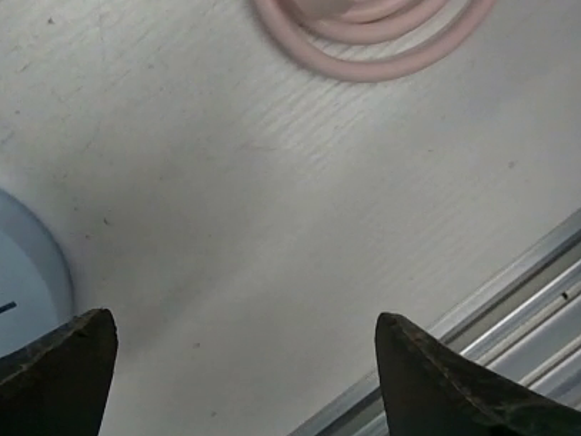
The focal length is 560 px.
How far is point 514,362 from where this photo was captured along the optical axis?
0.282 m

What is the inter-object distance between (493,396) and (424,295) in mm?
171

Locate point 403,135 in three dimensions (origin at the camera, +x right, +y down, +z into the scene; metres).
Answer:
(0.045, -0.033, 0.228)

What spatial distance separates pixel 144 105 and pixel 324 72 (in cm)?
6.6

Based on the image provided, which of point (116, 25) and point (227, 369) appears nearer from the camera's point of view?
point (116, 25)

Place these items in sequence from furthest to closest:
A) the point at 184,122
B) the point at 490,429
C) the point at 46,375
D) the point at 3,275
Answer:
the point at 184,122, the point at 3,275, the point at 46,375, the point at 490,429

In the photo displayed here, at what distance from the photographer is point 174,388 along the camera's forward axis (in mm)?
243

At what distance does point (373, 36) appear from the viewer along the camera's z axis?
20.5cm

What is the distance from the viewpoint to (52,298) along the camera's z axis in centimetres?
19.1

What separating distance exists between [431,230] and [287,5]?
0.367 ft

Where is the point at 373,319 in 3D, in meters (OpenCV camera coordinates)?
(0.037, 0.046, 0.254)

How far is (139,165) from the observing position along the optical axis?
0.687ft

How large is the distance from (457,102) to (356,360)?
121 millimetres

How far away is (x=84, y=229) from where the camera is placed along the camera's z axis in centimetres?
21.2

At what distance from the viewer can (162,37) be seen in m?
0.198

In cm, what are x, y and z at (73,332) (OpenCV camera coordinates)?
(-4.8, 2.5, 12.1)

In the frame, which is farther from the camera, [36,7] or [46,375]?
[36,7]

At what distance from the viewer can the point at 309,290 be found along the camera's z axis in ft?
0.793

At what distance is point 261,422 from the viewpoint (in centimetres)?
26.0

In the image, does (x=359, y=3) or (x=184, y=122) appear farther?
(x=184, y=122)

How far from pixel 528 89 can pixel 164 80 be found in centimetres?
14.4

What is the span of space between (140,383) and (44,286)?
7.3 cm

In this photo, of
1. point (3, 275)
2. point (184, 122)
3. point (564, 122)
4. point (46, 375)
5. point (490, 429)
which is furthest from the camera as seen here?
point (564, 122)
